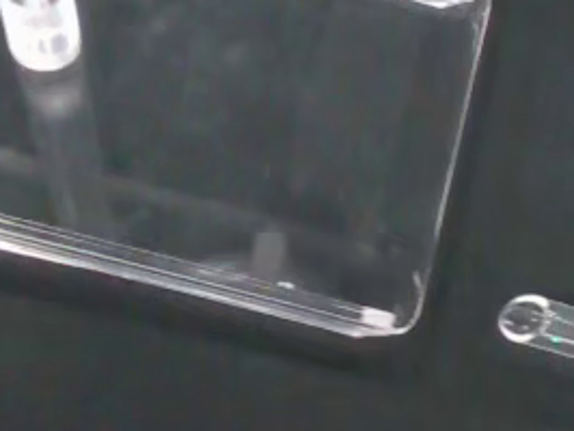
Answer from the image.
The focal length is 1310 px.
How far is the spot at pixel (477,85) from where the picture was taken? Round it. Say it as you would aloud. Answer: thirty-two centimetres
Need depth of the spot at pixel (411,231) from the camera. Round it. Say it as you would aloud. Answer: thirty-one centimetres
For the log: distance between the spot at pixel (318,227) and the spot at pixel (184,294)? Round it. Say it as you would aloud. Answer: three centimetres
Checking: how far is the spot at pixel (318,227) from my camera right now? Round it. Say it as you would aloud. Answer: thirty-one centimetres
